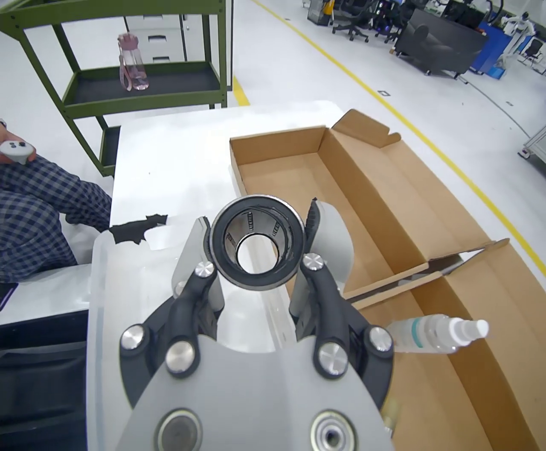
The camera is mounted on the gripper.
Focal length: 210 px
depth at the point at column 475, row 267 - 0.315 meters
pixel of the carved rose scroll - no carved rose scroll visible
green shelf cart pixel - column 165, row 100
